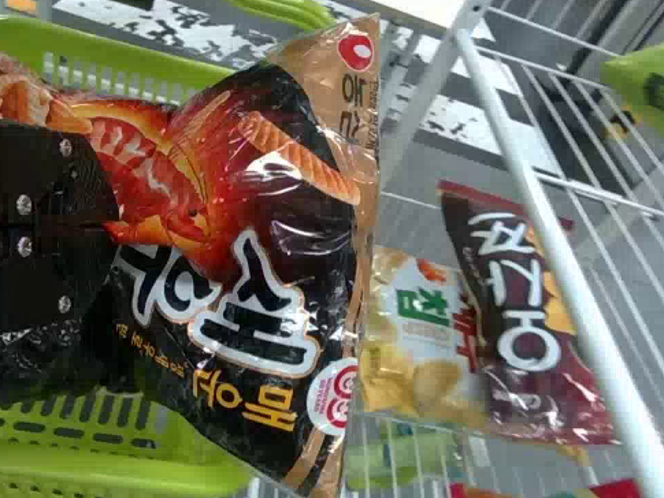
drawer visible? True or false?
false
